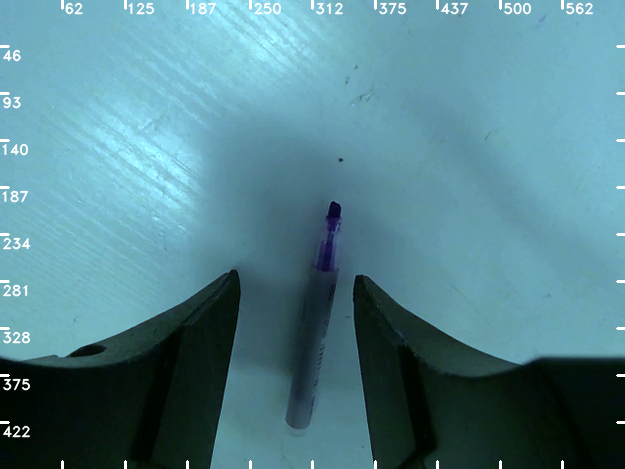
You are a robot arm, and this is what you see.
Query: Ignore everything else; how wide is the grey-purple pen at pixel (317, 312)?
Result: 11 mm.
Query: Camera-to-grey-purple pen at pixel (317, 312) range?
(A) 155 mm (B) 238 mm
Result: (A)
